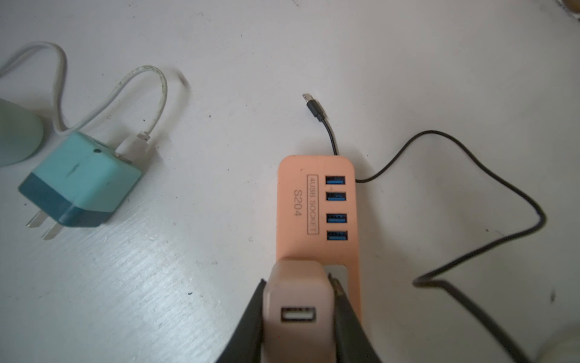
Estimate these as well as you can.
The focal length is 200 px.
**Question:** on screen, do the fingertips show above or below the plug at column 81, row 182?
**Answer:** below

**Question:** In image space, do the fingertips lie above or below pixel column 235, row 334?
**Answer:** above

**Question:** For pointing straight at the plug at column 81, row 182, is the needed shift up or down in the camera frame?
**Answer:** up

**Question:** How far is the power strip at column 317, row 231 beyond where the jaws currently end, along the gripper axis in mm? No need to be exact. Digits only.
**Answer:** 32

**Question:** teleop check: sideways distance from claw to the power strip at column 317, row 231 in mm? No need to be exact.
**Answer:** right: 12

